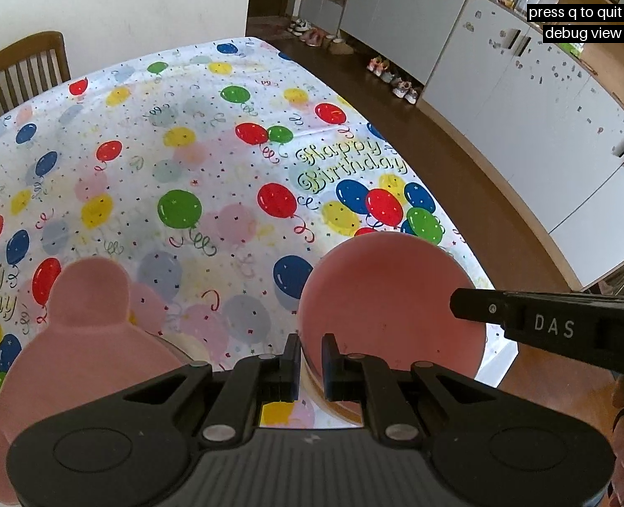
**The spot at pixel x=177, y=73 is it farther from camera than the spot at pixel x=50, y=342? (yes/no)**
Yes.

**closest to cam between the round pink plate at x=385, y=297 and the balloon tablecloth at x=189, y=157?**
The round pink plate.

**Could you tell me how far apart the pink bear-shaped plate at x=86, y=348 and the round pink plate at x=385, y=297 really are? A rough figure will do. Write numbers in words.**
Twenty-two centimetres.

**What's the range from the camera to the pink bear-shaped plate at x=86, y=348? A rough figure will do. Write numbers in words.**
Eighteen centimetres.

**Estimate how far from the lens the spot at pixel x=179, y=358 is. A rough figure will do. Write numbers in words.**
Nineteen centimetres.

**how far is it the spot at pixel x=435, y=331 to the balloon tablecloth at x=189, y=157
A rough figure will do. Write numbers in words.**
Thirty-two centimetres.

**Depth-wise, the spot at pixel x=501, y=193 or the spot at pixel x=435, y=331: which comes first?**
The spot at pixel x=435, y=331.

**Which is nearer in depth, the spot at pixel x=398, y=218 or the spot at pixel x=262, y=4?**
The spot at pixel x=398, y=218.

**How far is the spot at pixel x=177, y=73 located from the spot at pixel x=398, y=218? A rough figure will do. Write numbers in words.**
Forty-four centimetres.

